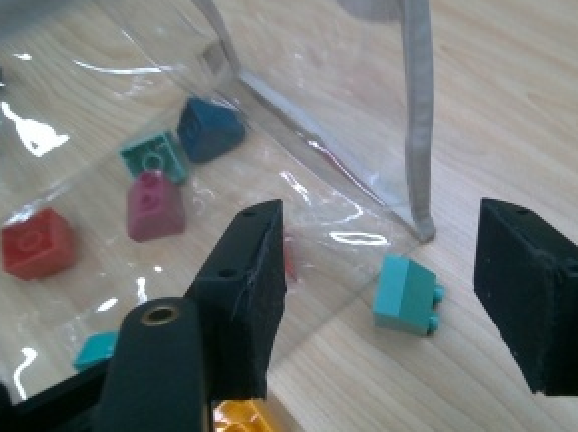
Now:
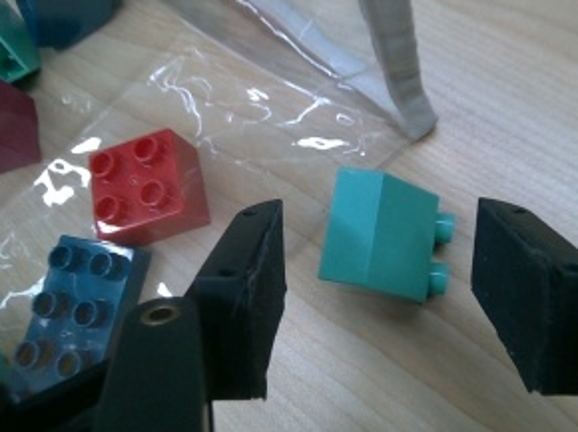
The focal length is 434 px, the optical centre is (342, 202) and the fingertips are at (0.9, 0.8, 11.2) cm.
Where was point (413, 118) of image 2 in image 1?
[422, 229]
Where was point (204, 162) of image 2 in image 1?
[291, 242]
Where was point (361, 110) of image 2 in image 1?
[393, 221]
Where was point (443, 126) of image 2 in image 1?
[439, 234]
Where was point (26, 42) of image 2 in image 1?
[184, 159]
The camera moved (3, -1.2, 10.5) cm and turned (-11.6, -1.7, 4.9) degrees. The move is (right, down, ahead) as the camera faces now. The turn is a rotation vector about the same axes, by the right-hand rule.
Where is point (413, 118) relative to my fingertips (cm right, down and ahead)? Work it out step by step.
In image 1: (422, 229)
Lens distortion: small
Without the rotation = (422, 229) rotated by (11.6, 1.7, -4.9) degrees = (435, 133)
Parallax in x = 435 - 413 = 22 px
Pixels from centre = 435 - 342 = 93 px
Depth = (focal length * move right - pixels from centre * move ahead) / parallax = (434 * 3 - 93 * 10.5) / 22 = (1302 - 976.5) / 22 = 325.5 / 22 = 14.8 cm
Right of the camera = (x - centre x) * depth / focal length = (413 - 342) * 14.8 / 434 = 2.4 cm
Down from the camera = (y - centre y) * depth / focal length = (118 - 202) * 14.8 / 434 = -2.9 cm
From the fingertips = (right, down, depth) - fingertips = (2.4, -2.9, 14.8) - (0.9, 0.8, 11.2) = (1.5, -3.7, 3.6) cm
Between the fingers? no
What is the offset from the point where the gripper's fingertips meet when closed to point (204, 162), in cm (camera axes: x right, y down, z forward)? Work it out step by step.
In image 1: (291, 242)
Lens distortion: small
Without the rotation = (291, 242) rotated by (11.6, 1.7, -4.9) degrees = (304, 158)
Parallax in x = 304 - 204 = 100 px
Pixels from centre = 304 - 342 = -38 px
Depth = (focal length * move right - pixels from centre * move ahead) / parallax = (434 * 3 - (-38) * 10.5) / 100 = (1302 - (-399)) / 100 = 1701 / 100 = 17.0 cm
Right of the camera = (x - centre x) * depth / focal length = (204 - 342) * 17.0 / 434 = -5.4 cm
Down from the camera = (y - centre y) * depth / focal length = (162 - 202) * 17.0 / 434 = -1.6 cm
From the fingertips = (right, down, depth) - fingertips = (-5.4, -1.6, 17.0) - (0.9, 0.8, 11.2) = (-6.3, -2.4, 5.8) cm
Between the fingers? no
